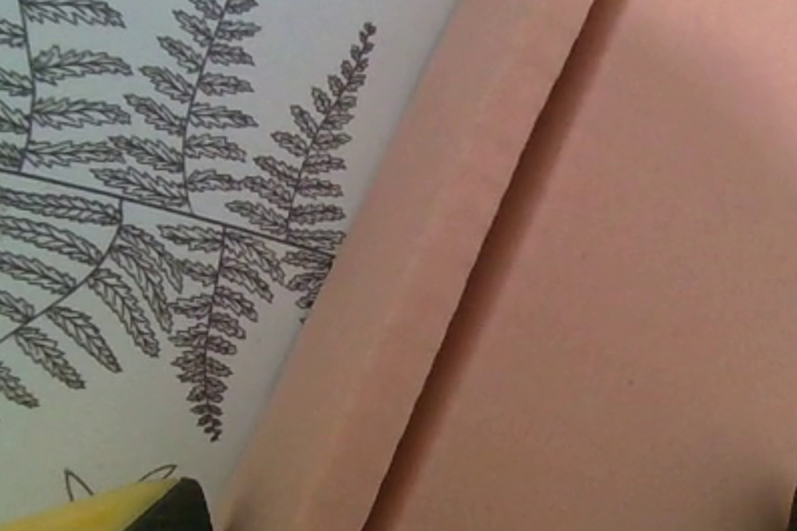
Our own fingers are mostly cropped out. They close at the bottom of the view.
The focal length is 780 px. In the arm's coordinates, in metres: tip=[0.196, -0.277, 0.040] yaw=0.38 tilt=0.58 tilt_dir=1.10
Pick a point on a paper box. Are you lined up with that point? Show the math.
Paper box: at (723, 225)
Going straight down, the gripper lands at: (498, 513)
Gap right in the picture ≈ 0.021 m
Gap up in the picture ≈ 0.035 m
Picture right, in the arm's axes = (cos(yaw), sin(yaw)) = (cos(0.38), sin(0.38)) = (0.929, 0.371)
Picture up, in the arm's axes = (-sin(yaw), cos(yaw)) = (-0.371, 0.929)
Move = gap right * picture right + gap up * picture up = 0.021 * (0.929, 0.371) + 0.035 * (-0.371, 0.929) = (0.007, 0.040) m
Goal = tip + move = (0.196, -0.277) + (0.007, 0.040) = (0.203, -0.237) m
Distance to move = sqrt(0.007^2 + 0.040^2) = 0.041 m
Lined up (within 0.02 m)? 0.041 >= 0.02, so no
